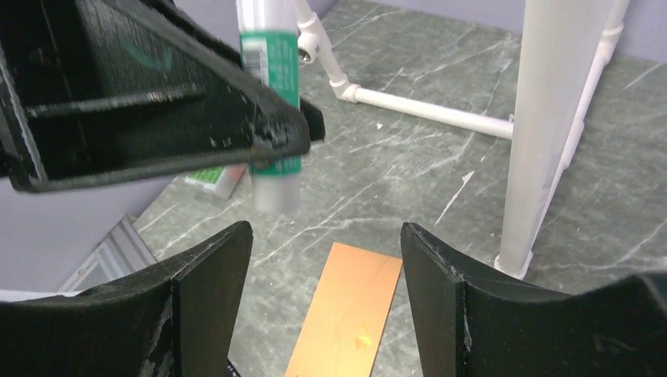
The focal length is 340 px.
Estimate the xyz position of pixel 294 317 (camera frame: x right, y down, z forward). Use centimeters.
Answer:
(-6.5, 18.7, 48.7)

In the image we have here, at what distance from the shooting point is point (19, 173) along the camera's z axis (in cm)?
9.8

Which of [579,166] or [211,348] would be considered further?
[579,166]

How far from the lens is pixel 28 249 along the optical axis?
610 mm

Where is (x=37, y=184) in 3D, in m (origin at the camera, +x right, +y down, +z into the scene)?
(-0.088, -0.001, 0.098)

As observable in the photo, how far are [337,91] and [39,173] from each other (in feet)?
1.821

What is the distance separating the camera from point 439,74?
602 millimetres

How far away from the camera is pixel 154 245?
0.651 meters

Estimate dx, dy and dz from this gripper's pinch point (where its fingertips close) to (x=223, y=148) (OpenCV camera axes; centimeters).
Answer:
(-3.1, -3.1, -4.1)

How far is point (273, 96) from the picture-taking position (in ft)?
0.347

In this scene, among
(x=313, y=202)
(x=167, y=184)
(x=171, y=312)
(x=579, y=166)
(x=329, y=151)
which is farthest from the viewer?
(x=167, y=184)

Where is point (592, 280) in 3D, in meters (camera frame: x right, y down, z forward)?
(0.289, 0.107, 0.386)

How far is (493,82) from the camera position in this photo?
1.819ft

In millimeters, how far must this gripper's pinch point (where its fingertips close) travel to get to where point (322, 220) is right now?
399

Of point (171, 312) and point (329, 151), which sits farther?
point (329, 151)

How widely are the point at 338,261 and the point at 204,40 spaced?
1.354ft

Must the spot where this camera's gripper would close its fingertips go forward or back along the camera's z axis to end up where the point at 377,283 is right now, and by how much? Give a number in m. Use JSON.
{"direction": "forward", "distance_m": 0.317}

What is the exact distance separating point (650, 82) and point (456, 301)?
1.921ft

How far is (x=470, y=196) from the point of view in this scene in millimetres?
480

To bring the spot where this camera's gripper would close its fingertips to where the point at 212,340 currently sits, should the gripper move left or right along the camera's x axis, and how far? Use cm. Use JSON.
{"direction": "left", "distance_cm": 3.3}

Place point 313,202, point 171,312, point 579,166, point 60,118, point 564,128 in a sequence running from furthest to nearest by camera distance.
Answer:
point 313,202, point 579,166, point 564,128, point 60,118, point 171,312

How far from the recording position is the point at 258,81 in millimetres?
107

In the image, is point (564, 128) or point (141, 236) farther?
point (141, 236)

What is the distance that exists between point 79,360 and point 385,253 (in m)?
0.448

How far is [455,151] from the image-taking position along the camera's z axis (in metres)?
0.521

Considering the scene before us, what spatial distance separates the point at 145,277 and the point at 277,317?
44.4cm

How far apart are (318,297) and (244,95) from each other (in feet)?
1.395
